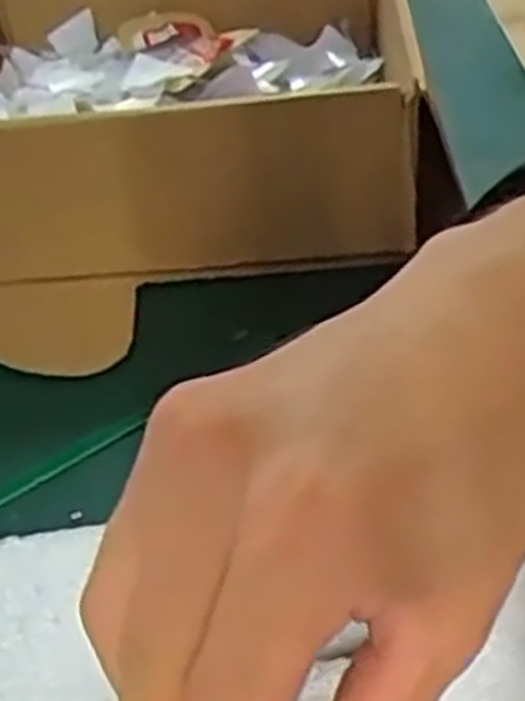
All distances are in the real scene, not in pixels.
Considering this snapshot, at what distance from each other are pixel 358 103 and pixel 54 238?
12.9cm

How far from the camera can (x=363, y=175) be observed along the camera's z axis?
1.235 ft

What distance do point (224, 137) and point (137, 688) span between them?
222mm

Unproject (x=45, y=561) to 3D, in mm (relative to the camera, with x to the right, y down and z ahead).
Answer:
(-60, 59, 289)

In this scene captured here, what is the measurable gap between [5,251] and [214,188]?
0.286 feet

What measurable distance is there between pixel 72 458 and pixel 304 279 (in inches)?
4.77

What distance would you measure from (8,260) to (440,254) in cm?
22.0

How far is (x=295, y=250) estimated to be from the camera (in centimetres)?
39.9

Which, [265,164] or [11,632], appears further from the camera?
[265,164]

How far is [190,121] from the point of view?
0.36m

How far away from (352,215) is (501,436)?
8.16 inches

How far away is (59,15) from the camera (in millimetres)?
540

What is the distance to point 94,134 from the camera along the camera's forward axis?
36.5 centimetres

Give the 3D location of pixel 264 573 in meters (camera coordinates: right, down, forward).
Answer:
(0.000, 0.036, 0.163)

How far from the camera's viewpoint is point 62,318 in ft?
1.39

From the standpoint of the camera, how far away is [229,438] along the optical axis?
0.17m

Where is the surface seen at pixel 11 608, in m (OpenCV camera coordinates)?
(-0.068, 0.070, 0.280)

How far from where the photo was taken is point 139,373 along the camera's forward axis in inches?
14.31

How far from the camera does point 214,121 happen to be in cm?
36.1
